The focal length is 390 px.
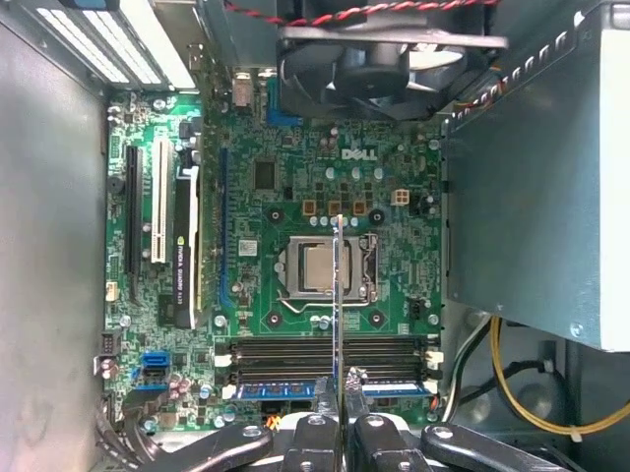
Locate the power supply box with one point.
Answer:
(533, 197)

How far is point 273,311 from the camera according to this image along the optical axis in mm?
284

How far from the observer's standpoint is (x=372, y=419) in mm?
110

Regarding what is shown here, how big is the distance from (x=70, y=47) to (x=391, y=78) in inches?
7.24

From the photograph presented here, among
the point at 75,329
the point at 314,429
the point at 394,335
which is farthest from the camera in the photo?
the point at 394,335

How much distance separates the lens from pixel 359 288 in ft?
0.940

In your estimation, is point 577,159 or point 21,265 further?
point 21,265

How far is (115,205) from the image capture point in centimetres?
27.5

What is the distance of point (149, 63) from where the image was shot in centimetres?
23.8

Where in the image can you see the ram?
(339, 295)

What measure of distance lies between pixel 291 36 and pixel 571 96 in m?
0.126

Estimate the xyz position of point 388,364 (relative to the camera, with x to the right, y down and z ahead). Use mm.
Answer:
(54, 90, 284)

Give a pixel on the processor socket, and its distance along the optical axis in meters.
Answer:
[310, 266], 0.281 meters

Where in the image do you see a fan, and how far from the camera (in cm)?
(364, 59), 17.6 cm

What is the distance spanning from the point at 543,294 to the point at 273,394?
174 millimetres

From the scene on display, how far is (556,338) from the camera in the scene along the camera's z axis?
1.021 feet

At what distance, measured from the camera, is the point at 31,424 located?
202 mm

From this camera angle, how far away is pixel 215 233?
0.796 ft

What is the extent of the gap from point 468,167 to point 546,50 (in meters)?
0.096

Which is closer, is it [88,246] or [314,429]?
[314,429]

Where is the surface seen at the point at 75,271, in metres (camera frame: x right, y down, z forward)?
(-0.150, 0.019, 0.243)
